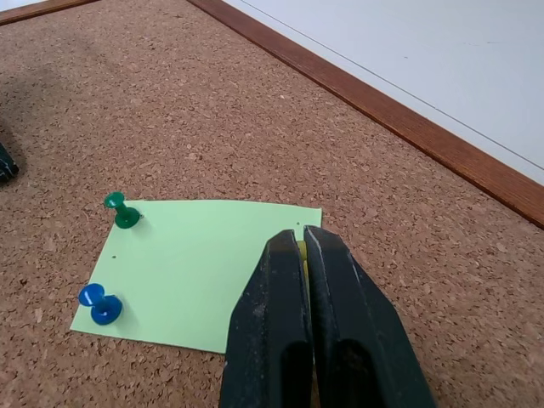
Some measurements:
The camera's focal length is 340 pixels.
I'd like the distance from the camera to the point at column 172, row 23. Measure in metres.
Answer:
Approximately 0.225 m.
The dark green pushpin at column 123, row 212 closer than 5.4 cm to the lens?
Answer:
No.
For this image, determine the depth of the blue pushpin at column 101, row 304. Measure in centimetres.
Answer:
Somewhere near 9.9 cm.
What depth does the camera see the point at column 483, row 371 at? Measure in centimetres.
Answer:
About 9.1 cm from the camera.
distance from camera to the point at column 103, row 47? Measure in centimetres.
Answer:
About 20.6 cm from the camera.
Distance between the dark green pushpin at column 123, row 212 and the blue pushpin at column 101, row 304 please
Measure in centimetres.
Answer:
They're about 3.3 cm apart.
